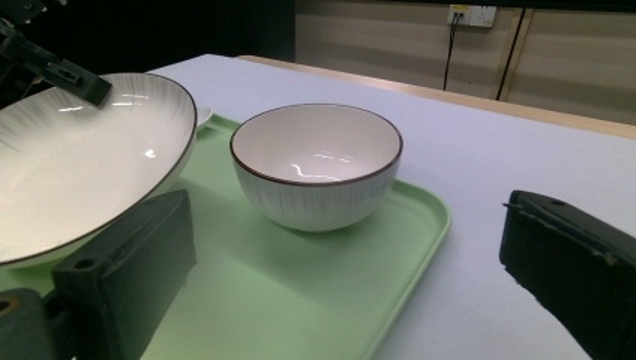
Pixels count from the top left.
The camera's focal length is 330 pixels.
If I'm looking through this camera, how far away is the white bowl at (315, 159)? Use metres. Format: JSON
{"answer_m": 0.276}
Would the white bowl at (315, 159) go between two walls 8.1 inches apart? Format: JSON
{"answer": true}
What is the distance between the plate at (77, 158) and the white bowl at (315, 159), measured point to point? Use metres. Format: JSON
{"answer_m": 0.191}
